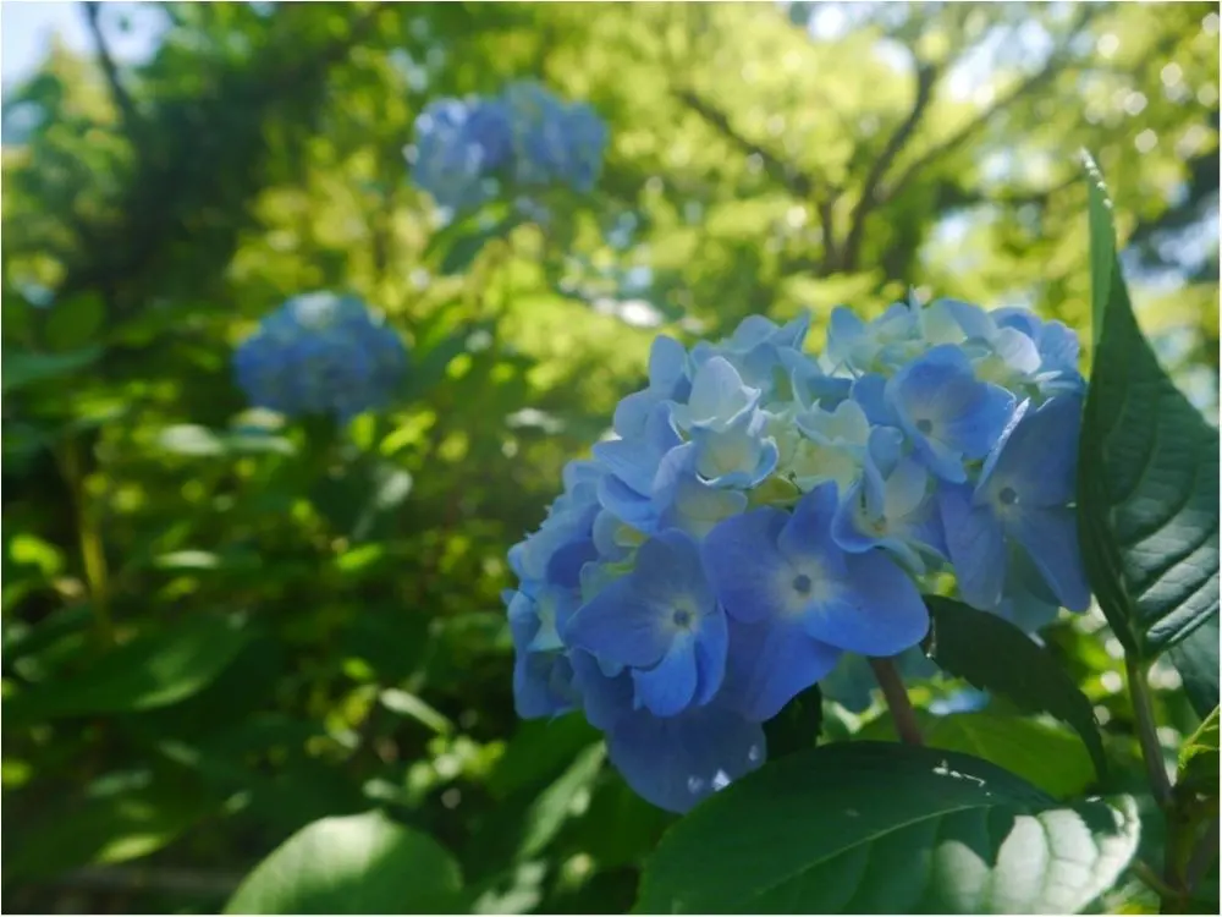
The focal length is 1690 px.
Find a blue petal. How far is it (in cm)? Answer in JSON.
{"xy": [684, 754], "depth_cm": 43.2}
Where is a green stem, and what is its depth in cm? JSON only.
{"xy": [89, 542], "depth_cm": 93.5}
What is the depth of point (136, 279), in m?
1.126
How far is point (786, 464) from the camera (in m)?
0.432
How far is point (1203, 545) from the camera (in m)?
0.447
